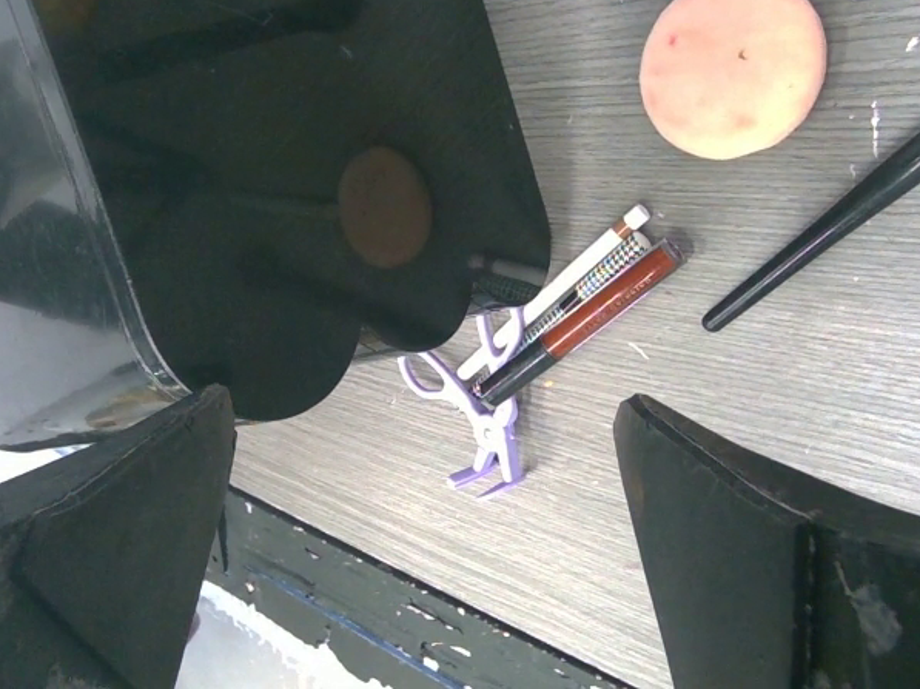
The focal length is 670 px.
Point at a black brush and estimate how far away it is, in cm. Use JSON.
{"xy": [916, 150], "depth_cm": 19.6}
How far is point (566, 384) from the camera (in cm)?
30.5
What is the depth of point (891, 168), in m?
0.201
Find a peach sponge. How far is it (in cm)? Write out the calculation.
Location: (735, 63)
Opposite edges: (640, 65), (826, 65)
Apparent size = 826 - 640 = 186 px
Real size ≈ 5.9 cm
Distance from the camera = focal length × real size / apparent size = 670 × 5.9 / 186 = 21.3 cm
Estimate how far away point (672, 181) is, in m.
0.251
